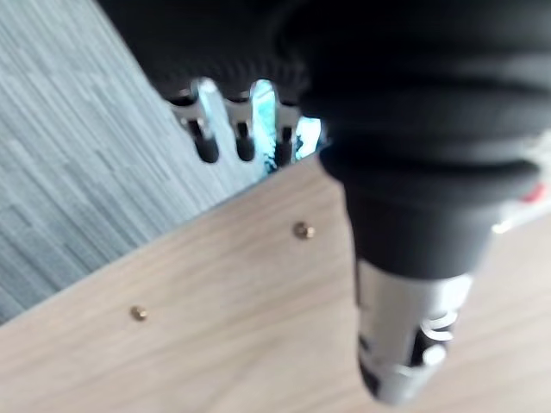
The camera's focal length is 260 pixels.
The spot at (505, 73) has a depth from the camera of 1.3 inches.
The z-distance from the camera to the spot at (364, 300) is 2.3 inches.
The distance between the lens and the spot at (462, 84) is 1.3 inches.
